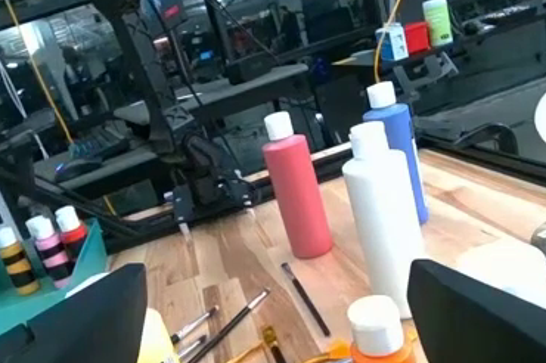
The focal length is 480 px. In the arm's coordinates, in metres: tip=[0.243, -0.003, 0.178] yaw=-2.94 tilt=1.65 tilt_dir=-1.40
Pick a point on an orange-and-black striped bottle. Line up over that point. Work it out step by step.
Orange-and-black striped bottle: pixel (384, 353)
Spot straight below the gripper: below the picture
Offset right in the picture ~ 0.031 m
Offset up in the picture ~ 0.117 m
Picture right, in the arm's axes = (cos(yaw), sin(yaw)) = (cos(-2.94), sin(-2.94)) = (-0.980, -0.200)
Picture up, in the arm's axes = (-sin(yaw), cos(yaw)) = (0.200, -0.980)
Move = offset right * picture right + offset up * picture up = 0.031 * (-0.980, -0.200) + 0.117 * (0.200, -0.980) = (-0.007, -0.121) m
New position = tip + move = (0.243, -0.003) + (-0.007, -0.121) = (0.236, -0.124) m
Distance to move = sqrt((-0.007)**2 + (-0.121)**2) = 0.121 m
Lined up already (within 0.02 m)? 0.121 >= 0.02, so no
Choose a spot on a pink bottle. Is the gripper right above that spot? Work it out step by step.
Pink bottle: pixel (288, 161)
Spot straight below the gripper: below the picture
Offset right in the picture ~ 0.021 m
Offset up in the picture ~ 0.405 m
Picture right, in the arm's axes = (cos(yaw), sin(yaw)) = (cos(-2.94), sin(-2.94)) = (-0.980, -0.200)
Picture up, in the arm's axes = (-sin(yaw), cos(yaw)) = (0.200, -0.980)
Move = offset right * picture right + offset up * picture up = 0.021 * (-0.980, -0.200) + 0.405 * (0.200, -0.980) = (0.060, -0.401) m
New position = tip + move = (0.243, -0.003) + (0.060, -0.401) = (0.303, -0.404) m
Distance to move = sqrt(0.060**2 + (-0.401)**2) = 0.405 m
Lined up (within 0.02 m)? 0.405 >= 0.02, so no
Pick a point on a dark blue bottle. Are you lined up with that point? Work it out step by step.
Dark blue bottle: pixel (390, 109)
Spot straight below the gripper: below the picture
Offset right in the picture ~ 0.141 m
Offset up in the picture ~ 0.420 m
Picture right, in the arm's axes = (cos(yaw), sin(yaw)) = (cos(-2.94), sin(-2.94)) = (-0.980, -0.200)
Picture up, in the arm's axes = (-sin(yaw), cos(yaw)) = (0.200, -0.980)
Move = offset right * picture right + offset up * picture up = 0.141 * (-0.980, -0.200) + 0.420 * (0.200, -0.980) = (-0.054, -0.440) m
New position = tip + move = (0.243, -0.003) + (-0.054, -0.440) = (0.189, -0.443) m
Distance to move = sqrt((-0.054)**2 + (-0.440)**2) = 0.443 m
Lined up (within 0.02 m)? 0.443 >= 0.02, so no
